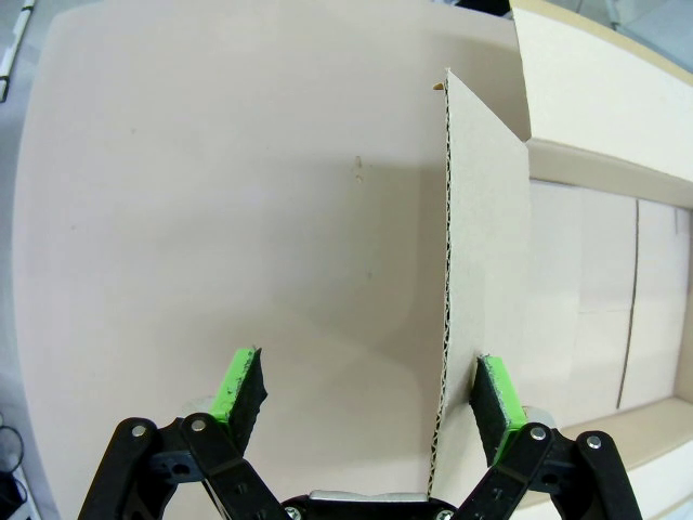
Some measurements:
what depth is the surface at <544, 105> at
Measure in mm. Return JSON. Answer: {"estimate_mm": 214}
what depth is the surface at <118, 234> at
Measure in mm. Return JSON. Answer: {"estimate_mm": 287}
what depth is the surface at <234, 90> at
Measure in mm. Return JSON. Answer: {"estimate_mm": 295}
what depth is the surface at <140, 103> at
Measure in mm. Return JSON. Answer: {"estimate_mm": 284}
what depth is the surface at <570, 426> at
Measure in mm. Return JSON. Answer: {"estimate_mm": 342}
what depth is the surface at <134, 242> at
Measure in mm. Return JSON. Answer: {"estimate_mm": 289}
Can you tell how far the surface at <277, 440> is from the camera? Measure in mm. Return JSON. Answer: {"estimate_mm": 309}
How long would a straight line from the surface at <544, 105> to the surface at <277, 440> be? Measure in mm. Return JSON. Answer: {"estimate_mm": 325}
